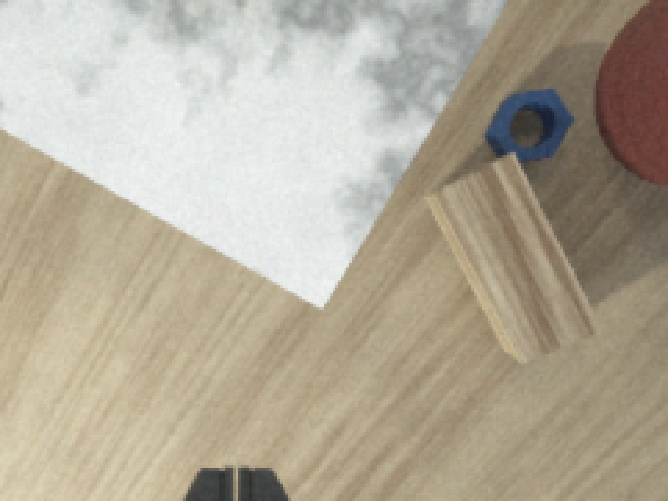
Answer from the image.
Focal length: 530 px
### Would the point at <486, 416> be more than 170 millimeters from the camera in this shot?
Yes.

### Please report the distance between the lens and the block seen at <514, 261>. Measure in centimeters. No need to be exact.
23

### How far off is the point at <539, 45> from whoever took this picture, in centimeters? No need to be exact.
26

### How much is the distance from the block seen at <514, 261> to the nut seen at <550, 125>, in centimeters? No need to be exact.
6

